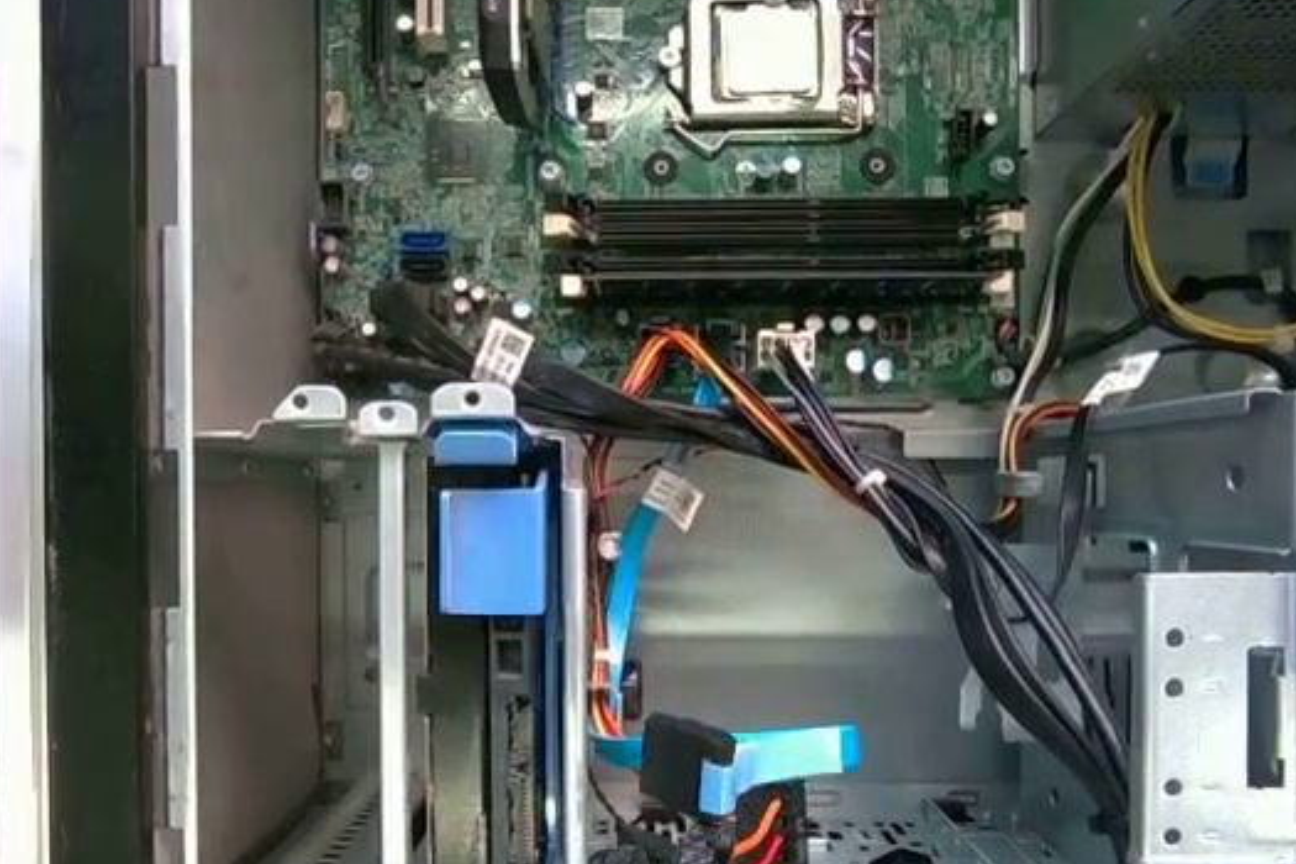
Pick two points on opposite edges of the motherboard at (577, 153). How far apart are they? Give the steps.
Actual size ≈ 24.5 cm
Edge pixels: (322, 153), (1020, 153)
Apparent size = 1020 - 322 = 698 px
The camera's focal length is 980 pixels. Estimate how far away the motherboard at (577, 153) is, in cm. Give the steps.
Depth = focal length * actual size / apparent size = 980 * 24.5 / 698 = 34.4 cm
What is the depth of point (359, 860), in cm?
26.3
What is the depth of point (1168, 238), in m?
0.347
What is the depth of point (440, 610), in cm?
20.7
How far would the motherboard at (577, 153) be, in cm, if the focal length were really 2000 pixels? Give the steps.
Depth = focal length * actual size / apparent size = 2000 * 24.5 / 698 = 70.2 cm
